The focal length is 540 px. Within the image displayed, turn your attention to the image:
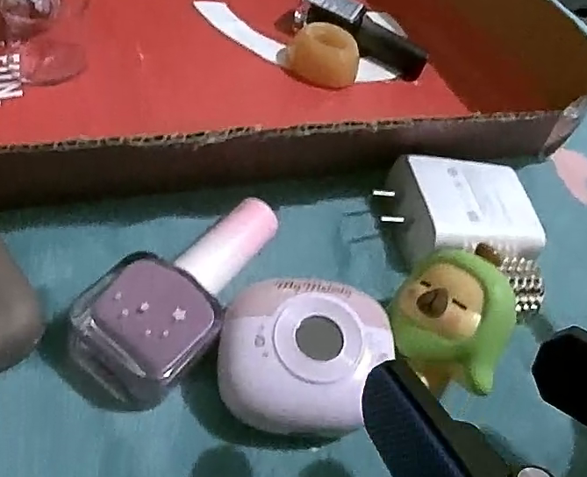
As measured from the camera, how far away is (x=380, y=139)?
194 mm

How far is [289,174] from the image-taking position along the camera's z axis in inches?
8.06

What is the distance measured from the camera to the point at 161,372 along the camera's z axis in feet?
0.435

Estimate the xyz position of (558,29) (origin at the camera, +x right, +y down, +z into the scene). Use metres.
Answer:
(0.152, -0.106, 0.255)

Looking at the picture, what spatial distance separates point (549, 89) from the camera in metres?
0.273

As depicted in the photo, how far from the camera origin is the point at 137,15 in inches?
10.02

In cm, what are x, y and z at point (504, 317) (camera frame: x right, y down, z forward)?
(6.5, 2.4, 15.4)

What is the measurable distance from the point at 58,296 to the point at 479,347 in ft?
0.415

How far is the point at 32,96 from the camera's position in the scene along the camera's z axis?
198mm

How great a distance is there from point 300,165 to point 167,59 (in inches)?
3.53

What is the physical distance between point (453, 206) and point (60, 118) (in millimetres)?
155

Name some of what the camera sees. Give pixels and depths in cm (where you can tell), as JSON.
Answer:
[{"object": "purple nail polish bottle", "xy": [152, 330], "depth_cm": 13.8}, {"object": "lilac round compact", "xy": [305, 365], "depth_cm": 14.0}, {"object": "clear glass bottle", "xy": [20, 10]}, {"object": "cardboard box", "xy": [169, 167], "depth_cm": 16.8}, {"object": "white charger", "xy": [468, 202], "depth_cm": 20.1}, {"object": "dark bottle", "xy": [362, 23], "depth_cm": 28.1}]

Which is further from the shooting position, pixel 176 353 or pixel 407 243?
pixel 407 243

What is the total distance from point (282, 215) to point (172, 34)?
0.385ft

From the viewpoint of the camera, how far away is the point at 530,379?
0.189m

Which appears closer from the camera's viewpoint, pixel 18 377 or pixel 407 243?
pixel 18 377

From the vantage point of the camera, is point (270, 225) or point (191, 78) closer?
point (270, 225)

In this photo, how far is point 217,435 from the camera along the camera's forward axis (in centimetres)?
14.3
